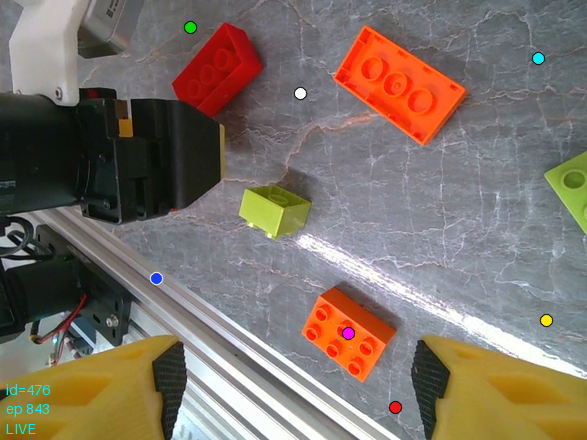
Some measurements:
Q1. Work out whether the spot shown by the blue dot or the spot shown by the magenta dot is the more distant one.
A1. the spot shown by the blue dot

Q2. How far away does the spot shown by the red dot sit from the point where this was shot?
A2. approx. 8.7 inches

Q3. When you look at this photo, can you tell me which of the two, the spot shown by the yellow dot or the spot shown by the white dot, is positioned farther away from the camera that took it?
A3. the spot shown by the white dot

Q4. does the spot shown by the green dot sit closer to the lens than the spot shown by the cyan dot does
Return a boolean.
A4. false

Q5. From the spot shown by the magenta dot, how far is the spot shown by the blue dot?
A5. approx. 8.5 inches

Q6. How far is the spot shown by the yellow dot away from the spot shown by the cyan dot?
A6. approx. 4.8 inches

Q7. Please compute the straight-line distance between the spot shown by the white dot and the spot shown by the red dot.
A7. approx. 8.1 inches

